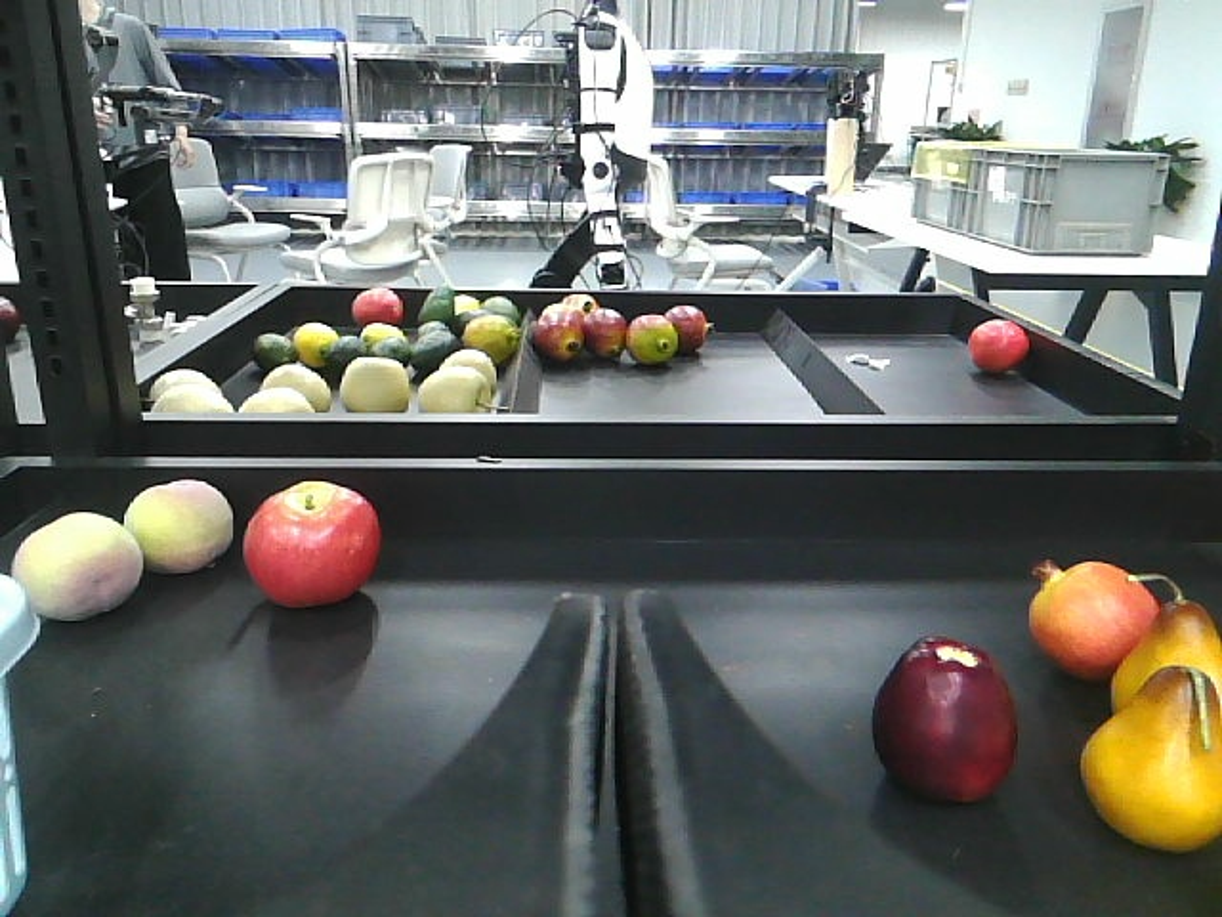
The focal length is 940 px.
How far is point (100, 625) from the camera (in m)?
0.70
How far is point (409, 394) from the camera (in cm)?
115.5
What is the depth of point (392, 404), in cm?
112.4
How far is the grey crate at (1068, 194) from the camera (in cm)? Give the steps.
Real size ≈ 22.5 cm
Edges: (1067, 253), (1069, 152)
Size in pixels = √((1069 - 1067)² + (253 - 152)²) = 101 px
Distance from the camera = focal length × real size / size in pixels = 940 × 22.5 / 101 = 209.4 cm
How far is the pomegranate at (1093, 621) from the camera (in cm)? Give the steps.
Real size ≈ 7.9 cm
Edges: (1092, 679), (1096, 562)
Size in pixels = √((1096 - 1092)² + (679 - 562)²) = 117 px
Distance from the camera = focal length × real size / size in pixels = 940 × 7.9 / 117 = 63.5 cm
